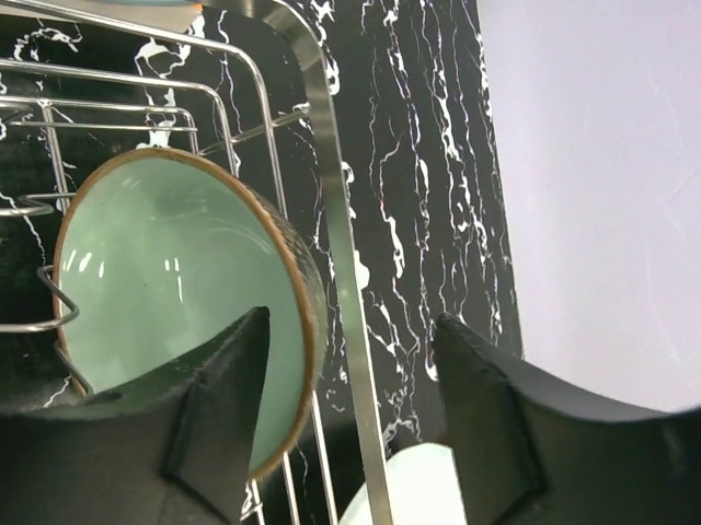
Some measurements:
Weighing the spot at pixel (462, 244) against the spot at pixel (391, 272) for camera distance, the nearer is the spot at pixel (391, 272).
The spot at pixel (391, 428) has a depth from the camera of 35.7 cm.
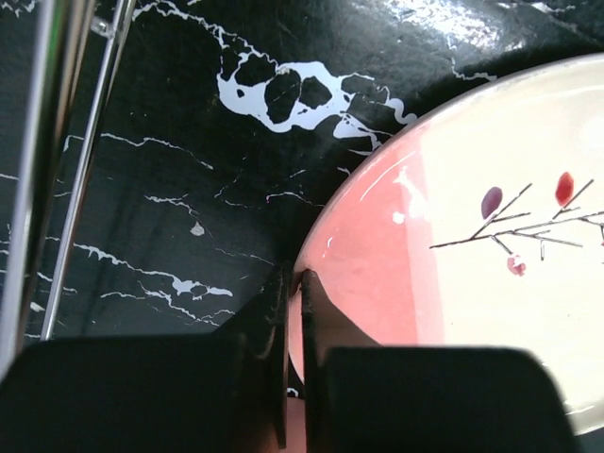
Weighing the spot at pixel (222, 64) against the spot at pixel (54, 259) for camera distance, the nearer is the spot at pixel (222, 64).
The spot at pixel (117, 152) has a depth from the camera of 13.0 cm.
